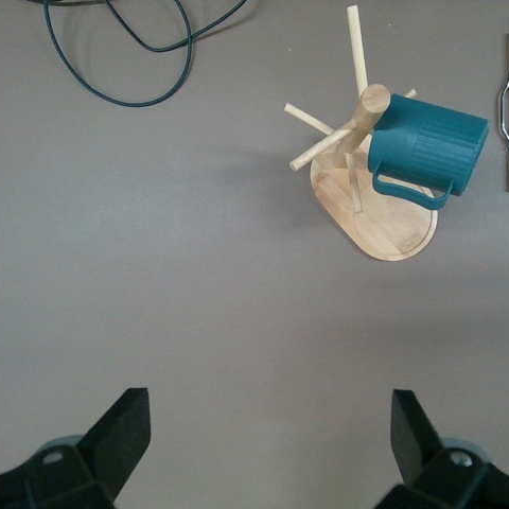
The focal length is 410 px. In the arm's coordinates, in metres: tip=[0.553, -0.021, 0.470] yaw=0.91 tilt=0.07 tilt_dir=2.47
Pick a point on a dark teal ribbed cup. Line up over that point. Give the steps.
Dark teal ribbed cup: pixel (427, 145)
Going straight down, the gripper lands at: (290, 294)
Error right in the picture ≈ 0.137 m
Error up in the picture ≈ 0.163 m
Picture right, in the arm's axes = (cos(yaw), sin(yaw)) = (cos(0.91), sin(0.91)) = (0.614, 0.790)
Picture up, in the arm's axes = (-sin(yaw), cos(yaw)) = (-0.790, 0.614)
Move = error right · picture right + error up · picture up = 0.137 · (0.614, 0.790) + 0.163 · (-0.790, 0.614) = (-0.045, 0.208) m
Target = tip + move = (0.553, -0.021) + (-0.045, 0.208) = (0.508, 0.187) m
Distance to move = √((-0.045)² + 0.208²) = 0.213 m
Lined up to begin with (within 0.02 m)? 0.213 ≥ 0.02, so no
